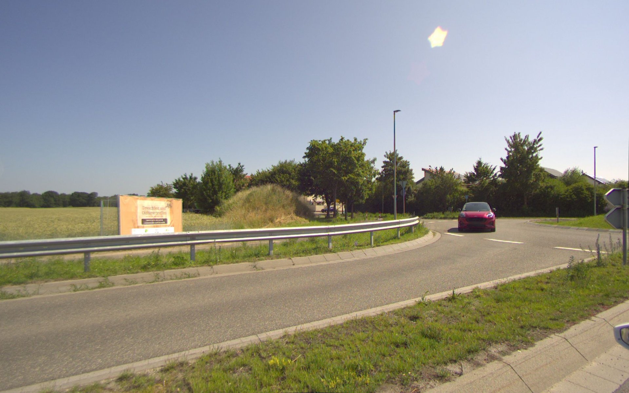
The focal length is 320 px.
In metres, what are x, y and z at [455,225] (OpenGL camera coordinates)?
(8.01, -1.49, -18.68)

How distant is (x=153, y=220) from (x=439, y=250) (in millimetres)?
11622

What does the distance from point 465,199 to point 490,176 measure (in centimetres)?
577

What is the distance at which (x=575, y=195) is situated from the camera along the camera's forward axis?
4231 centimetres

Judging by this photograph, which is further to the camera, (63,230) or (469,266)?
(63,230)

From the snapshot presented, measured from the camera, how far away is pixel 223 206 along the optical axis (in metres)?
35.5

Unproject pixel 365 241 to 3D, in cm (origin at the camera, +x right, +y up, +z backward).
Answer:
(170, -144, -1126)

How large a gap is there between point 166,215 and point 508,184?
44250 millimetres

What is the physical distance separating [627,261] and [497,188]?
141 ft

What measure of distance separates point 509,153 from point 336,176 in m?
27.1

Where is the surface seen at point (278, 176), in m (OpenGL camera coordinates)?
(-6.03, 3.42, -50.96)

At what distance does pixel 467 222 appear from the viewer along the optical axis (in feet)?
56.4

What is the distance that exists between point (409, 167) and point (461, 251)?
49771mm

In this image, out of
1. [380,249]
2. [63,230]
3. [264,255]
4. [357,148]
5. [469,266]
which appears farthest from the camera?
[357,148]

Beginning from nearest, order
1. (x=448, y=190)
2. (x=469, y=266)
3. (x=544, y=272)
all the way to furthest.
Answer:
1. (x=544, y=272)
2. (x=469, y=266)
3. (x=448, y=190)

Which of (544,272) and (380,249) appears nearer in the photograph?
(544,272)

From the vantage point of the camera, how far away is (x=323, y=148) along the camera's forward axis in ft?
101

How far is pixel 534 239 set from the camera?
12.1 m

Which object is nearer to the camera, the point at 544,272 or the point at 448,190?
the point at 544,272

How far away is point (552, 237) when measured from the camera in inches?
492

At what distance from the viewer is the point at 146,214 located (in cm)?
1361

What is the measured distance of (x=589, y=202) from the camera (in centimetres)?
4194

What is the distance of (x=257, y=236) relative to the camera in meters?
8.33
